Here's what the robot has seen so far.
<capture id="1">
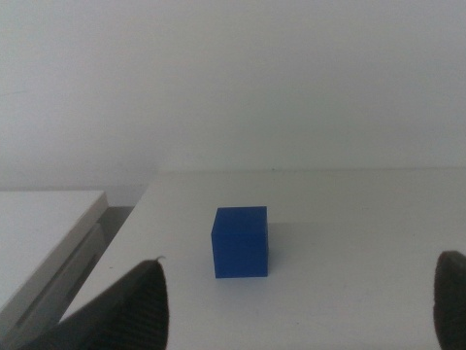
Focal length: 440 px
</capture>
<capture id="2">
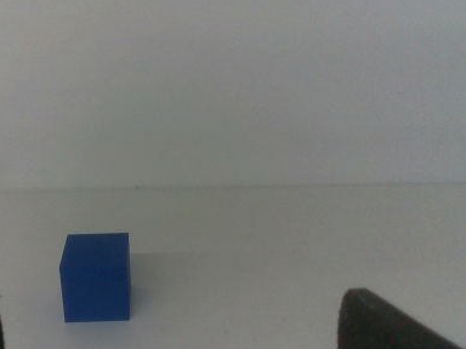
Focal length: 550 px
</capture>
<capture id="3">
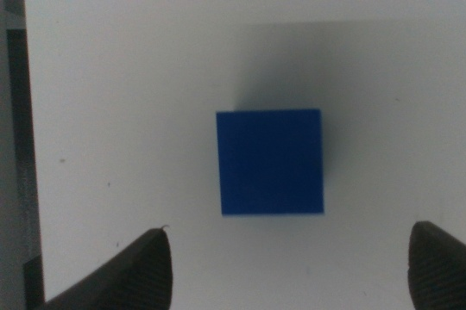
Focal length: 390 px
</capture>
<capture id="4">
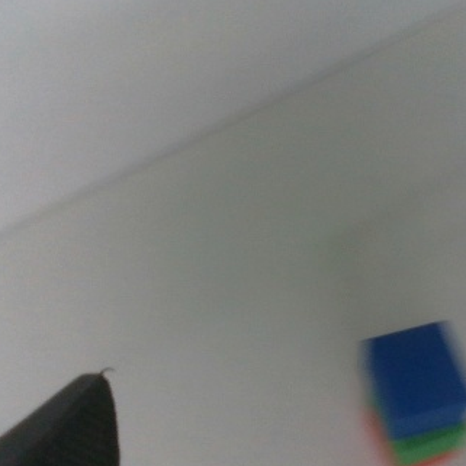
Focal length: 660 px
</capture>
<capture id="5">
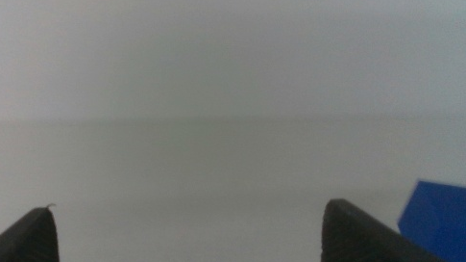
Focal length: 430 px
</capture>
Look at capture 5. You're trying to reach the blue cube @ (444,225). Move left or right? Hmm, right.
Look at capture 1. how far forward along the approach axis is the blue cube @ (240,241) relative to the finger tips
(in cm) The blue cube @ (240,241) is 25.7 centimetres ahead.
